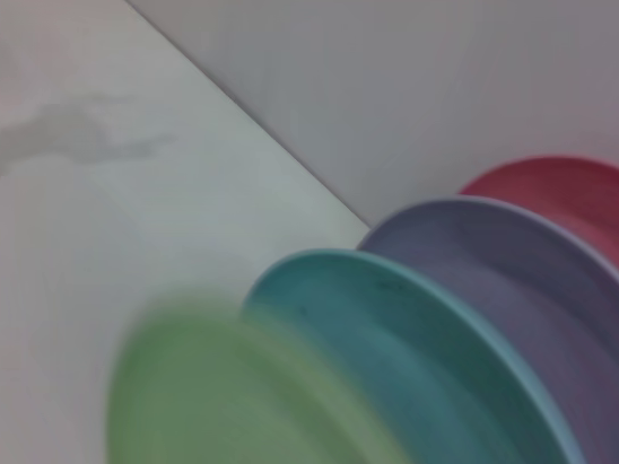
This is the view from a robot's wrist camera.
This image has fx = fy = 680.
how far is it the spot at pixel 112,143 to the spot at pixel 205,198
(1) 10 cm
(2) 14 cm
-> (1)
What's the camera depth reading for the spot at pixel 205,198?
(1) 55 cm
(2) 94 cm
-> (1)
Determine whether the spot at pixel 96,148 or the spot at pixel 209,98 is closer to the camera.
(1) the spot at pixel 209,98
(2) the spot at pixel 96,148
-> (2)
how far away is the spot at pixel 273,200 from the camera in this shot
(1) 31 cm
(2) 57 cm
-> (2)
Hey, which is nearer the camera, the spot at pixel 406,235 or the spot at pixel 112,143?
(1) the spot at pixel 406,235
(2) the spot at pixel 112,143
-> (1)
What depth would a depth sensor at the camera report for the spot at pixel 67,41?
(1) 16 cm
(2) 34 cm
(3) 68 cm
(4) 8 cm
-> (3)
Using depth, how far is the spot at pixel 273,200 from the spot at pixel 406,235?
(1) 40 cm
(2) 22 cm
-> (2)
